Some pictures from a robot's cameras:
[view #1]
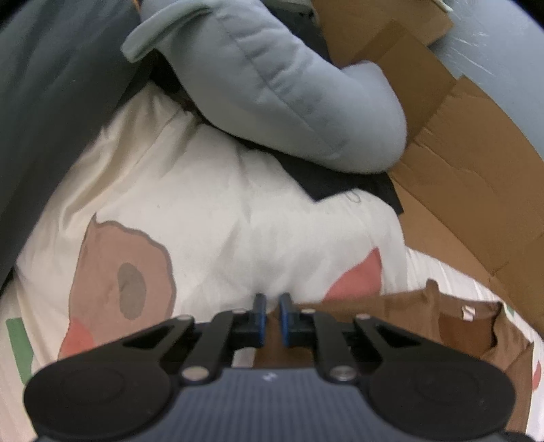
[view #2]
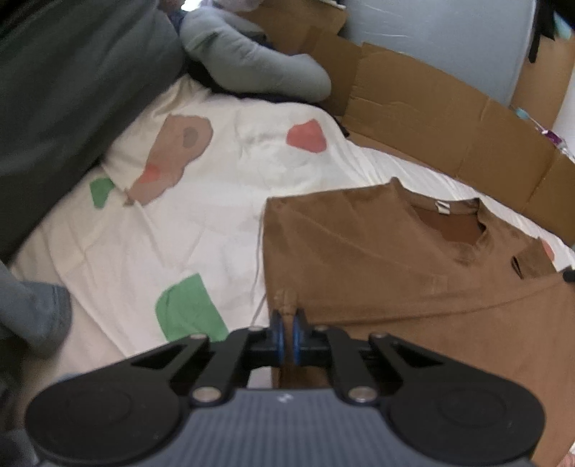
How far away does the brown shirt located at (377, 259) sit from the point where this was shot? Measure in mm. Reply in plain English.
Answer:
The depth of the brown shirt located at (377, 259) is 247 millimetres.
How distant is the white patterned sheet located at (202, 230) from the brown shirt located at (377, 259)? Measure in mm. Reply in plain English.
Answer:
The direct distance between the brown shirt located at (377, 259) and the white patterned sheet located at (202, 230) works out to 169 millimetres.
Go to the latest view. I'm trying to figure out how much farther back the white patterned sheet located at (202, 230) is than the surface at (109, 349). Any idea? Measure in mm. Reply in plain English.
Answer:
From the camera, the white patterned sheet located at (202, 230) is more distant than the surface at (109, 349) by 80 millimetres.
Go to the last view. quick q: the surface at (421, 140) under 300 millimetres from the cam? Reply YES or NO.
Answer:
NO
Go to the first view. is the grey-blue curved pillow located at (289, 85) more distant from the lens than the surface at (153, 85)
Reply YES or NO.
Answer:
NO
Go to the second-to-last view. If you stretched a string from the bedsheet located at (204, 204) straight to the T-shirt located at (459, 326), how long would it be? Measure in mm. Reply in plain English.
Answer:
From the bedsheet located at (204, 204) to the T-shirt located at (459, 326) it is 312 millimetres.
